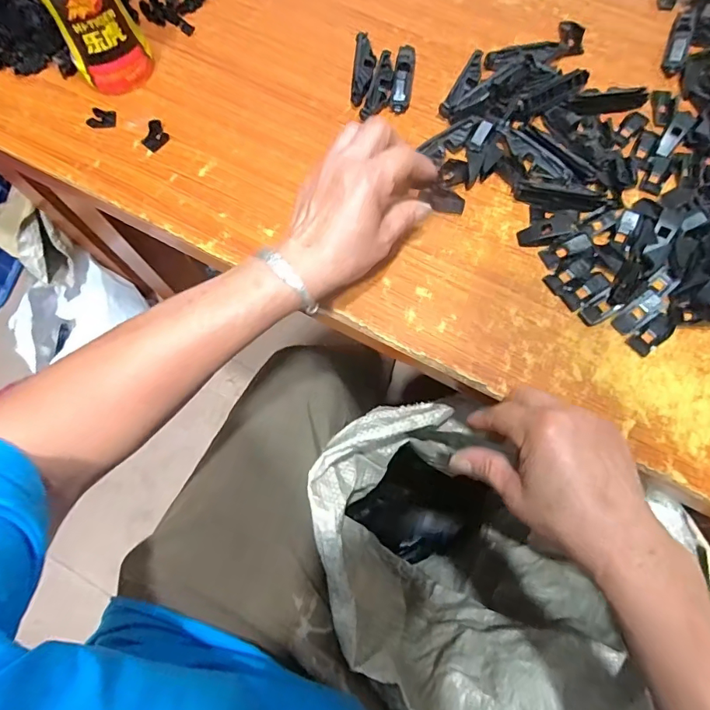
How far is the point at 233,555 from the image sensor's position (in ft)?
1.370

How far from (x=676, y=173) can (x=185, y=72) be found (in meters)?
0.473

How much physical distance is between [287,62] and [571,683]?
0.650 metres

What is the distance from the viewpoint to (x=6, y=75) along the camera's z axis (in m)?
0.449

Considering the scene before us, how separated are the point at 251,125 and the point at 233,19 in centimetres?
13.8

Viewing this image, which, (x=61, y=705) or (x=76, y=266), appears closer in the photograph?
(x=61, y=705)

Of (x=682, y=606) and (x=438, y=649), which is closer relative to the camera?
(x=682, y=606)

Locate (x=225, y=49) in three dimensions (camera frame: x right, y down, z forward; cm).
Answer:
(-13.3, -31.3, 46.4)

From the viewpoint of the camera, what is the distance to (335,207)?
1.029ft

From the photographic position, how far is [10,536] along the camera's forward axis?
218mm

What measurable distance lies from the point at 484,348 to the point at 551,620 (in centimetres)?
41.0

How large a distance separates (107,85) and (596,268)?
1.578ft

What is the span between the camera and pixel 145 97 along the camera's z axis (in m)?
0.445

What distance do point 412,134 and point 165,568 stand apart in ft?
1.484

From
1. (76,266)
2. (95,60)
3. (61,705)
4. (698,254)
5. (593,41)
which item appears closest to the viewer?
(61,705)

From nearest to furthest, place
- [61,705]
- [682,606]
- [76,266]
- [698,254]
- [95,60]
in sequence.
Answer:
[61,705]
[682,606]
[698,254]
[95,60]
[76,266]

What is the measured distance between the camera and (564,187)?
395 millimetres

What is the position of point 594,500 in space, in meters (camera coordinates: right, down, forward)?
(0.132, 0.080, 0.251)

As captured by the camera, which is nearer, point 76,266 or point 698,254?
point 698,254

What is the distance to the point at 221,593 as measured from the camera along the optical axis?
1.316 ft

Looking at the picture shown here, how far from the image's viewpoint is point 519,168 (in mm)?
405

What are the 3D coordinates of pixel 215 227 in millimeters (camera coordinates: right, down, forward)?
(-123, -112, 399)

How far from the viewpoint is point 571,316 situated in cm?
37.2
